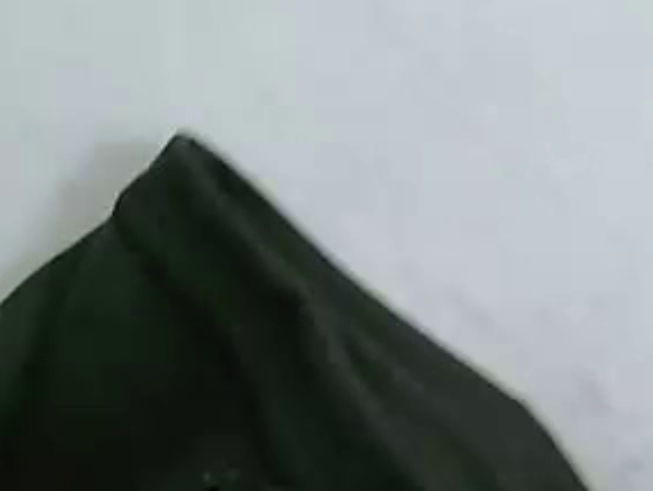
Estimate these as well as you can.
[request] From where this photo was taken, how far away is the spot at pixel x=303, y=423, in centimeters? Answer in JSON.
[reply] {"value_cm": 19.4}
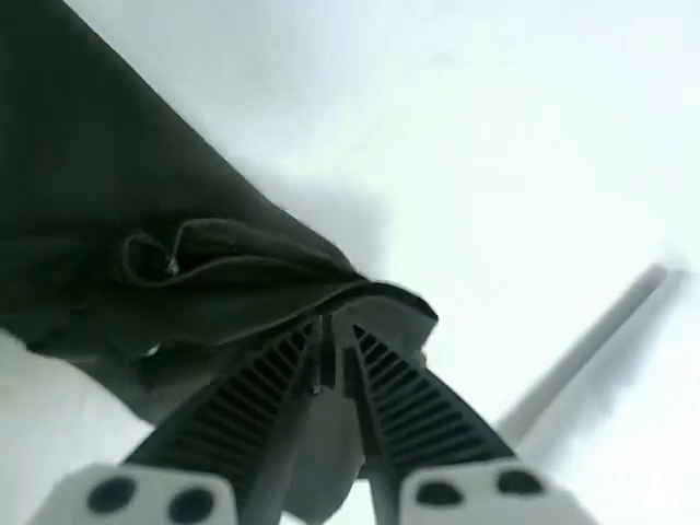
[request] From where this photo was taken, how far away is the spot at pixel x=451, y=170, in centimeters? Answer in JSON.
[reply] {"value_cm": 21.5}
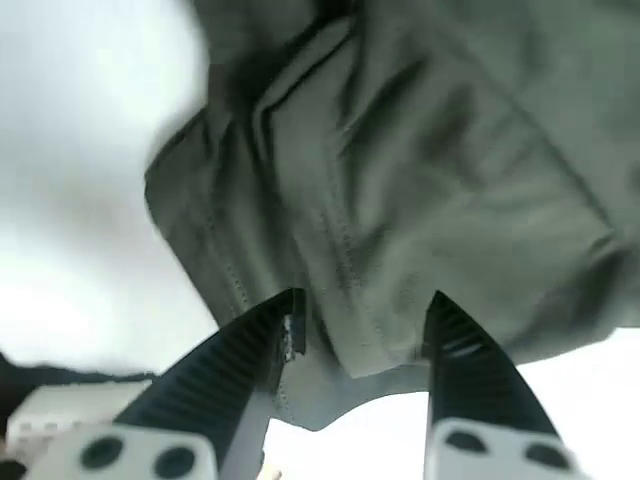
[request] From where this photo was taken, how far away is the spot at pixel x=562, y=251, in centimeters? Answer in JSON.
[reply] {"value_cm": 15.1}
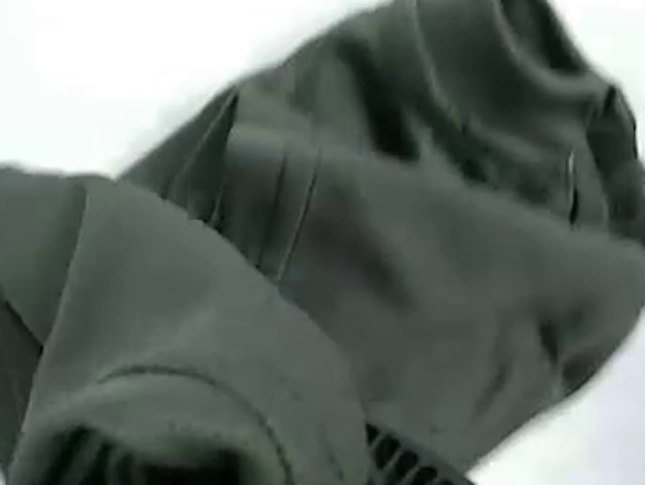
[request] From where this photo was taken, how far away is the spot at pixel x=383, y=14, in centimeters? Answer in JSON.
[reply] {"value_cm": 21.8}
